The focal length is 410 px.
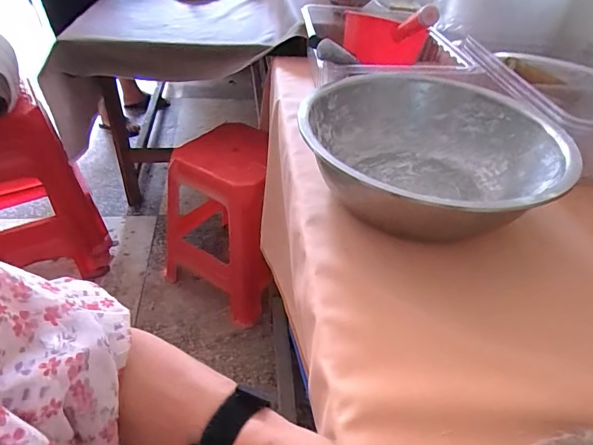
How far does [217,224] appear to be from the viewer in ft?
4.989

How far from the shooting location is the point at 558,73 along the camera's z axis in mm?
731

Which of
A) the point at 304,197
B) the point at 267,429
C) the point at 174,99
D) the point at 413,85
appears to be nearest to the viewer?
the point at 267,429

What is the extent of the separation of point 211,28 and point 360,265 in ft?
3.232

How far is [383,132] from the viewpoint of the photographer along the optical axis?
686 mm

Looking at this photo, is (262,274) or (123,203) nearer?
(262,274)

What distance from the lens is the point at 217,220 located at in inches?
60.29

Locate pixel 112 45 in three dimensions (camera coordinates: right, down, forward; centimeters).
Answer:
(-46.7, -44.8, 102.4)

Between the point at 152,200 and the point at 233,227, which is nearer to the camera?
the point at 233,227

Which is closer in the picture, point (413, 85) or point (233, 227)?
point (413, 85)

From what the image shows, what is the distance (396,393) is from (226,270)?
0.916 m

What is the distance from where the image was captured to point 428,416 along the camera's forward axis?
1.125ft

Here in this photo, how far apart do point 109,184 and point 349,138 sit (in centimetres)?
135.3

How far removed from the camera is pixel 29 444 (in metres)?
0.183

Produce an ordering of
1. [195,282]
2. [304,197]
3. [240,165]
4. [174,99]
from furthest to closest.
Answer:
[174,99] > [195,282] > [240,165] > [304,197]

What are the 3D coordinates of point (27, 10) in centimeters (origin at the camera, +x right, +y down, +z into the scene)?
(-107.0, -84.5, 159.7)

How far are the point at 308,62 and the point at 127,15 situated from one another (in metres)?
0.577

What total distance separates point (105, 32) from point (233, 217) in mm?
687

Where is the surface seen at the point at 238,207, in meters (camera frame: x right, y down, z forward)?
(-0.155, -0.040, 1.085)

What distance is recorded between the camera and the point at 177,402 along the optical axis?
0.262 m

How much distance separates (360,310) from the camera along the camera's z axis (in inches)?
16.67

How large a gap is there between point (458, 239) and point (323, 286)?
18.8cm

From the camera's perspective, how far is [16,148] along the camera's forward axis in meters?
1.024
